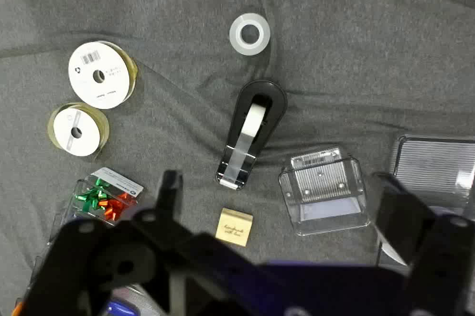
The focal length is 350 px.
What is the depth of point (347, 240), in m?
0.57
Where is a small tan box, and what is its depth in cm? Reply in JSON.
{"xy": [233, 226], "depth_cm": 57.2}
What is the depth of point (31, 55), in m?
0.56
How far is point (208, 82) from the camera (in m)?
0.52
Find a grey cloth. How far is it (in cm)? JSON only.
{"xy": [388, 57], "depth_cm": 45.5}
